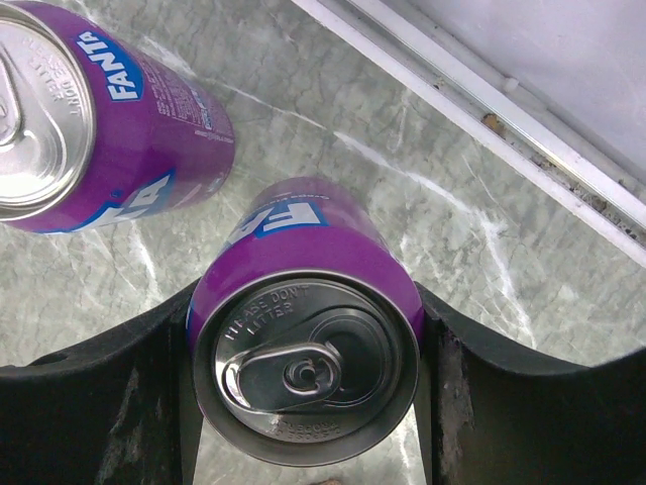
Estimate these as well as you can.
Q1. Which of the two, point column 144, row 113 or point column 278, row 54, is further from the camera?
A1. Point column 278, row 54 lies farther out.

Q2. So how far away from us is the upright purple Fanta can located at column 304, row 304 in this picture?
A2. It's roughly 3.6 inches from the lens.

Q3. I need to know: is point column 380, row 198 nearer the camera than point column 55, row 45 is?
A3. no

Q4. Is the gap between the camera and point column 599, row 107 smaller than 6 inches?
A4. no

